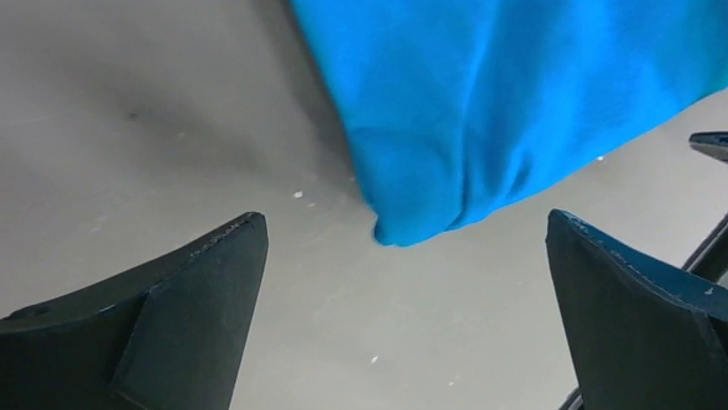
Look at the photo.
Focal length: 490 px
Question: Tell me the distance from the viewpoint to the blue cloth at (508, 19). [centimeters] Format: JSON
Answer: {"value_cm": 15.7}

Question: How far do the fingertips need to slide left or right to match up with the blue cloth? [centimeters] Format: JSON Use signs: + is right.
Answer: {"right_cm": 3.3}

